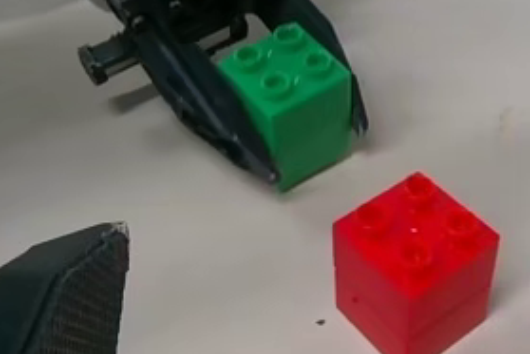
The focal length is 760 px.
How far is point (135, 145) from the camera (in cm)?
27.7
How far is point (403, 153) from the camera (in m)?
0.259
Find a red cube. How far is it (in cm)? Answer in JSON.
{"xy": [415, 255], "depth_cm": 18.1}
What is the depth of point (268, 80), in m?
0.232
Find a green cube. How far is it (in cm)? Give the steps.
Location: (293, 84)
Edges: (268, 36), (332, 164)
Apparent size = sqrt((332 - 268)**2 + (164 - 36)**2) = 143 px
Physical size ~ 4.7 cm
Distance from the camera = focal length * physical size / apparent size = 760 * 4.7 / 143 = 25.0 cm
